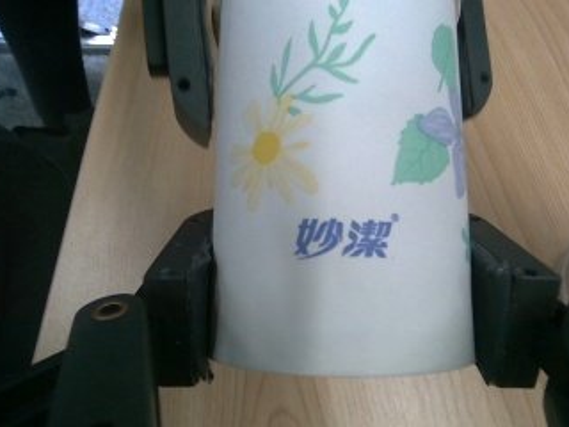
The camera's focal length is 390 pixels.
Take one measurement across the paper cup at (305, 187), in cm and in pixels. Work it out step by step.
Actual size ≈ 5.0 cm
Edge pixels: (216, 187), (464, 187)
Size in the image = 464 − 216 = 248 px
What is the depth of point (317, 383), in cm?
15.8
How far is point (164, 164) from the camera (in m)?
0.209
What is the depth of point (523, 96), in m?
0.255
